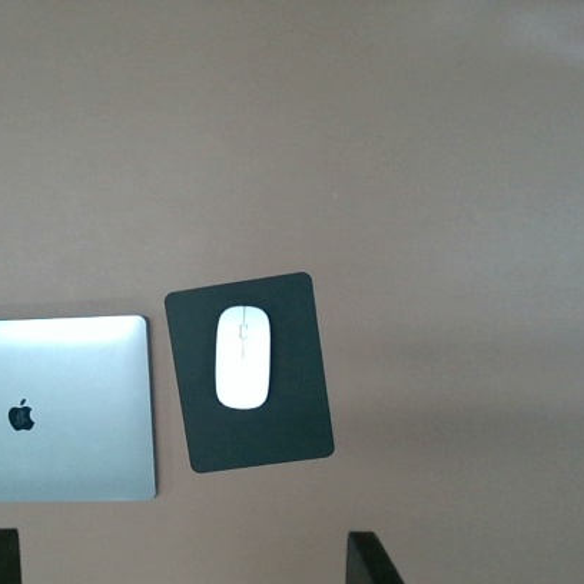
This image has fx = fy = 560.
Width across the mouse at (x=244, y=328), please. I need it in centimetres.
5.7 cm
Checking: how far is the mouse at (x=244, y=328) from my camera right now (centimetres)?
59.7 cm
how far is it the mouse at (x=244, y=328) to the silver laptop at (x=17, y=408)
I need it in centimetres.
27.2 cm
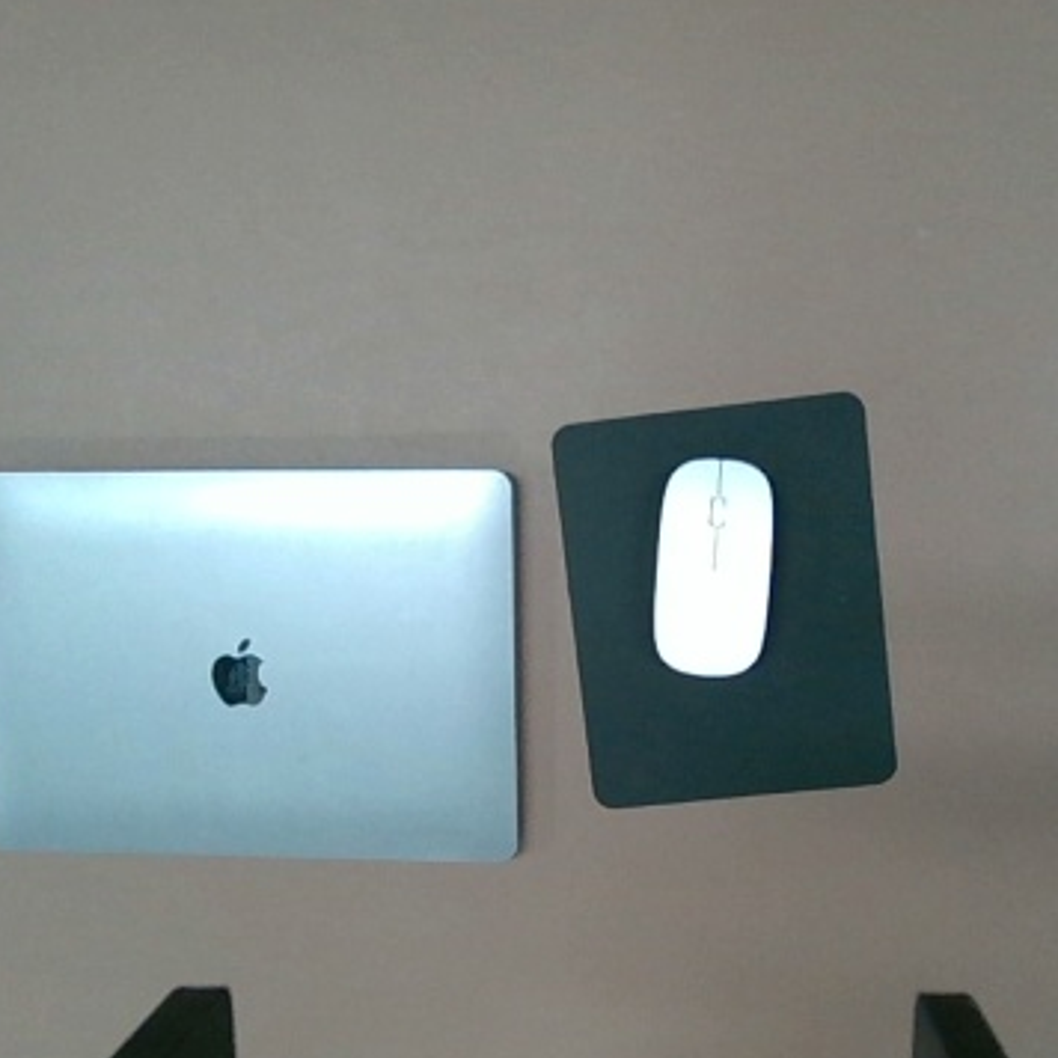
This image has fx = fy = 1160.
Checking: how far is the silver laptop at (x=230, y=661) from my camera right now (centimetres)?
61.7 cm
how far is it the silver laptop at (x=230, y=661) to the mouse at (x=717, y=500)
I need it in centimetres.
27.4 cm
